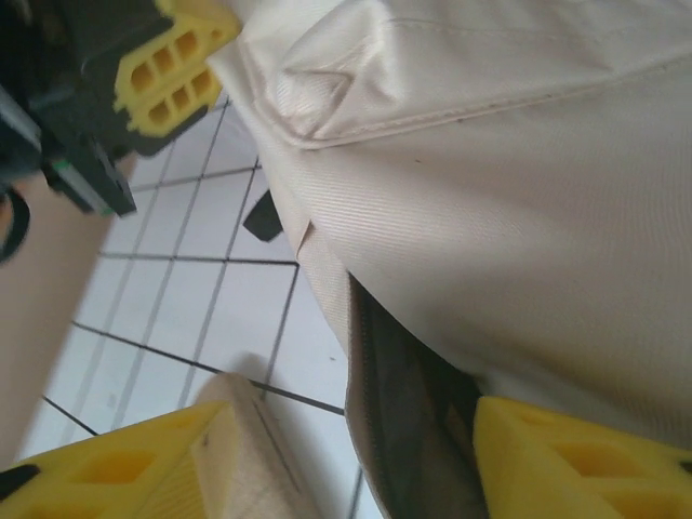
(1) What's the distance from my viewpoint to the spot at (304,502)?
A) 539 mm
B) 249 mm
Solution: B
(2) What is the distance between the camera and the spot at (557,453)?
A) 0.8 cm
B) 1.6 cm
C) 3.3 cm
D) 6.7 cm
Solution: D
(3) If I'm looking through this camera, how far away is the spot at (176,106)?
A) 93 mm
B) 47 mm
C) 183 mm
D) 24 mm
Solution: C
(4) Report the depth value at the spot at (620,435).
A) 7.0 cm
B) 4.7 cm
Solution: A
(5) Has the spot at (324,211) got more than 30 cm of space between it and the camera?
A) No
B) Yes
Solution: A
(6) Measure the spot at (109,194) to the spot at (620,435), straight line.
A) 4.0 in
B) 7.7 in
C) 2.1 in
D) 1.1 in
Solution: B
